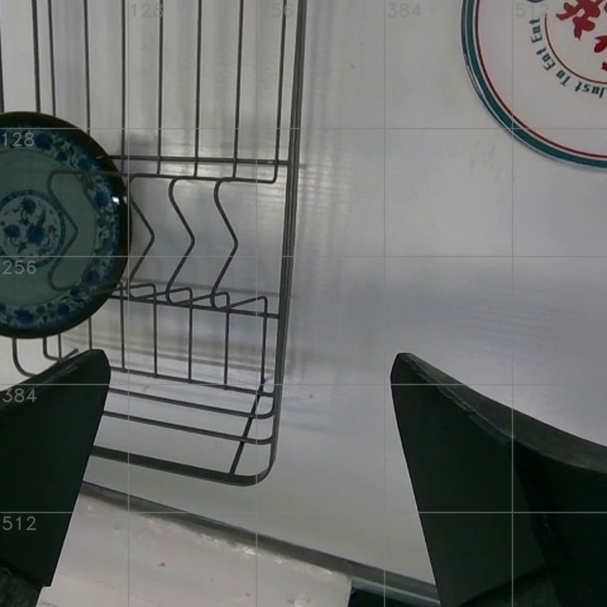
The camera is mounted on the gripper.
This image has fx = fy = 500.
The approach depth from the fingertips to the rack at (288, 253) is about 18.5 cm.
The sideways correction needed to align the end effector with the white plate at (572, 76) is 18.7 cm to the right.
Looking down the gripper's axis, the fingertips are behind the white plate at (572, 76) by 21.1 cm.
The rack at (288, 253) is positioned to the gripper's right.
